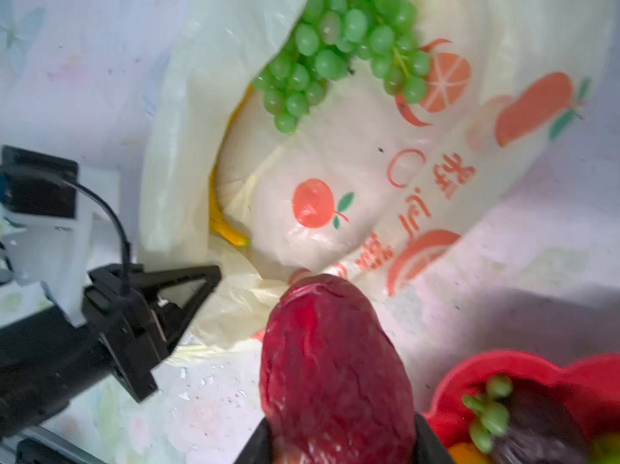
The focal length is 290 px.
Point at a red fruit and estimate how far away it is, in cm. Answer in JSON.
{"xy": [336, 387], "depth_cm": 7.7}
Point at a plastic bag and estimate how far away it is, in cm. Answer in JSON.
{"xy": [395, 172], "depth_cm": 25.1}
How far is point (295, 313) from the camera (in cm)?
9.0
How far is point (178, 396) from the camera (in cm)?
32.5
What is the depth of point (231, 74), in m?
0.197
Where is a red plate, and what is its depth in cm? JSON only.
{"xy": [618, 393], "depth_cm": 19.2}
